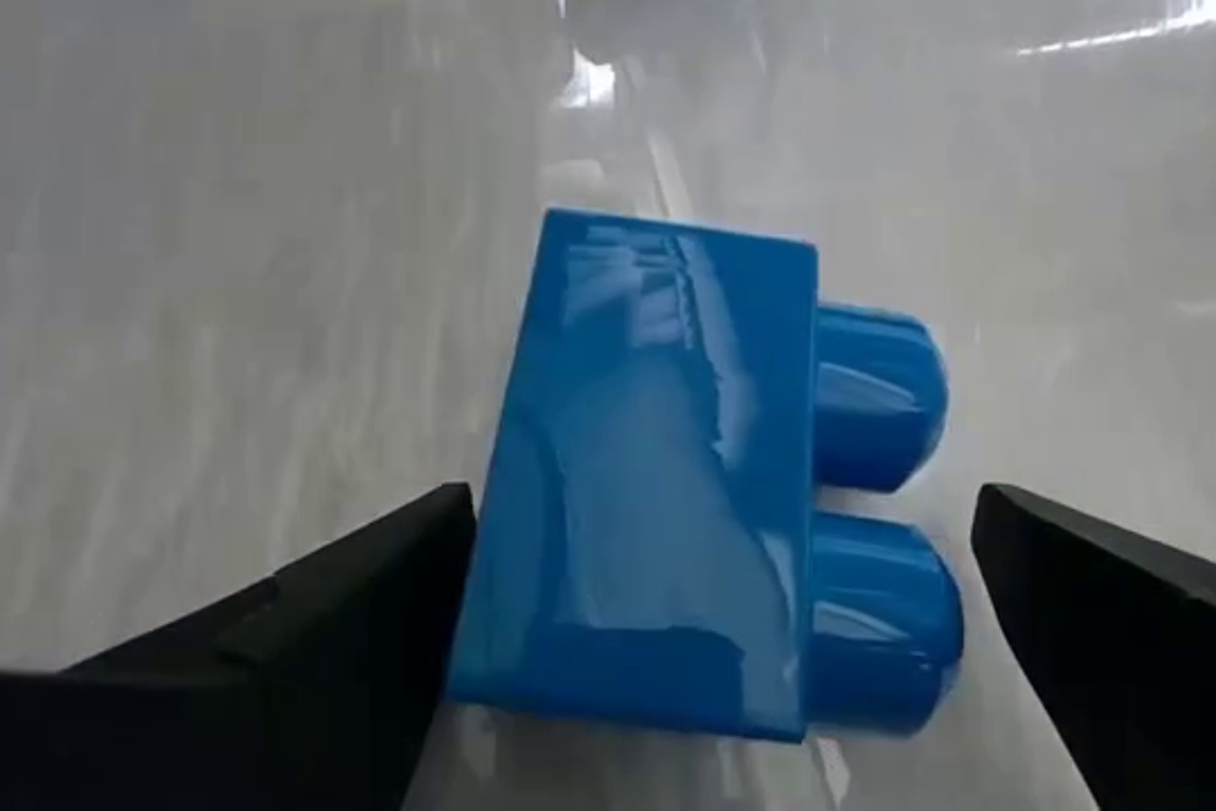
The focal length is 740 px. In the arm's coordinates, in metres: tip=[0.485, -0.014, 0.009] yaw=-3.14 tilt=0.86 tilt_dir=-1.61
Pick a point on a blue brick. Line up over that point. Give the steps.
Blue brick: pixel (669, 562)
Spot straight below the gripper: (724, 530)
Gap right in the image ≈ -0.009 m
Gap up in the image ≈ -0.012 m
Image right, in the arm's axes = (cos(yaw), sin(yaw)) = (cos(-3.14), sin(-3.14)) = (-1.000, -0.002)
Image up, in the arm's axes = (-sin(yaw), cos(yaw)) = (0.002, -1.000)
Move = gap right × image right + gap up × image up = -0.009 × (-1.000, -0.002) + (-0.012) × (0.002, -1.000) = (0.009, 0.012) m
Goal = tip + move = (0.485, -0.014) + (0.009, 0.012) = (0.494, -0.002) m
Distance to move = √(0.009² + 0.012²) = 0.015 m
Lined up before the move (within 0.02 m)? 0.015 < 0.02, so yes
